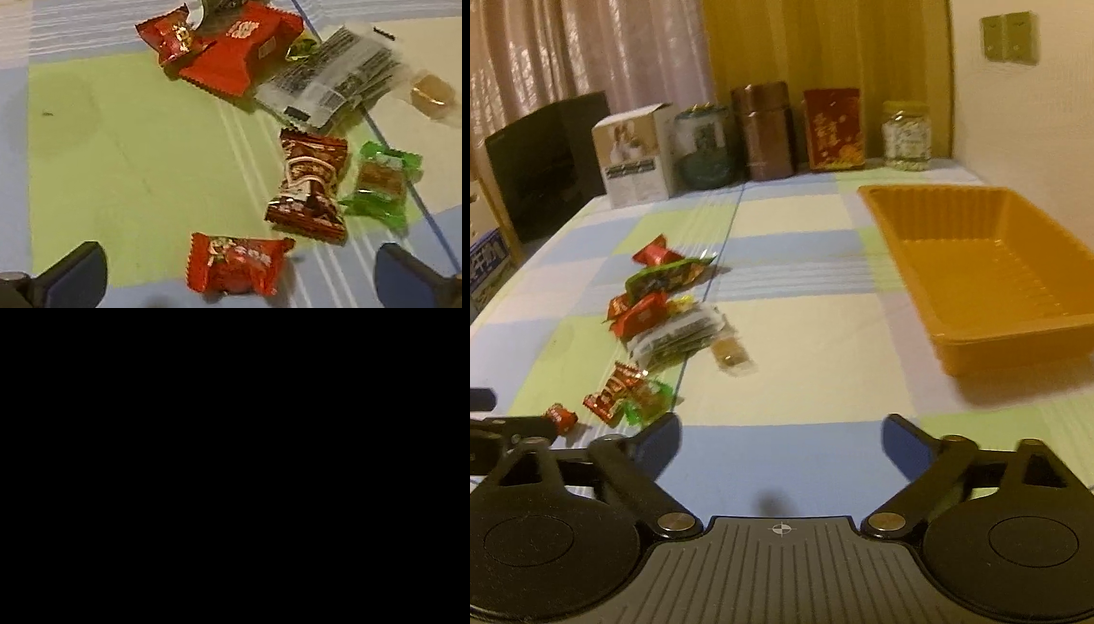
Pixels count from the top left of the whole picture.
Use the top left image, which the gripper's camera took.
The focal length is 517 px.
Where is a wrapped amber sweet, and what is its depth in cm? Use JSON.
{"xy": [435, 96], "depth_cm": 26.9}
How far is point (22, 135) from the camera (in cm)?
24.5
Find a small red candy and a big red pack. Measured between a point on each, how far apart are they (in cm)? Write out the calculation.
Small red candy: at (239, 264), depth ≈ 18.8 cm
Big red pack: at (245, 48), depth ≈ 26.7 cm
Difference across the image ≈ 9.2 cm
Depth difference = 26.7 - 18.8 = 7.9 cm
Distance = sqrt(difference across the image^2 + depth difference^2) = sqrt(9.2^2 + 7.9^2) = 12.1 cm
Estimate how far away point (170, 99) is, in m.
0.270
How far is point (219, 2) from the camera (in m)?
0.302
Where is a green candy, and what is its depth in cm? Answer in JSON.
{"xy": [383, 184], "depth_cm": 22.4}
